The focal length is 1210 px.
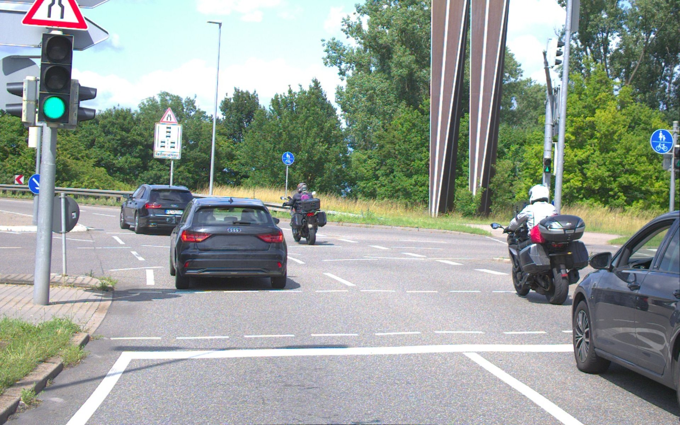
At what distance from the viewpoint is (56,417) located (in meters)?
8.59

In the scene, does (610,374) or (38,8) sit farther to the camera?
(38,8)

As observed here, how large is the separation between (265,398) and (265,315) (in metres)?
6.01

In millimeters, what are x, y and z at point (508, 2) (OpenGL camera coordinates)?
(7977, 9551, -56653)

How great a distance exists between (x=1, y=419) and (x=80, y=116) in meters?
7.94

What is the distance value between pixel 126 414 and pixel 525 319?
7367 mm

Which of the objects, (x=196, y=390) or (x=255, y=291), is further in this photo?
(x=255, y=291)

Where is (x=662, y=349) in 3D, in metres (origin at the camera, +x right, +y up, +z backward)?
(2.30, -0.99, -8.57)

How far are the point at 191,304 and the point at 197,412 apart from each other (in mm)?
7941

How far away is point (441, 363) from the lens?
11084mm

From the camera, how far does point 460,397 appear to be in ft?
30.0

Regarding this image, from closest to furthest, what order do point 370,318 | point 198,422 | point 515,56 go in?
point 198,422 → point 370,318 → point 515,56

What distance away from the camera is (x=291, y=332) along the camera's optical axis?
1341 centimetres

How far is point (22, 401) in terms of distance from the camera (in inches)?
342

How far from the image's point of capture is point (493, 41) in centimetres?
5703

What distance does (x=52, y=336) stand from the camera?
38.9 feet

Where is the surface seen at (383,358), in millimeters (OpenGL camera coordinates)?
(433, -1410, -11463)

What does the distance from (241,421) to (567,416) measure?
7.38 ft

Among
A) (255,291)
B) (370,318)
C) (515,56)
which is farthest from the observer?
(515,56)

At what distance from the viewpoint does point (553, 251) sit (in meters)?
16.3

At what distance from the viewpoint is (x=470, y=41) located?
2266 inches

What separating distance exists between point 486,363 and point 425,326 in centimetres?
309

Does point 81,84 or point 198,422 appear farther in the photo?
point 81,84
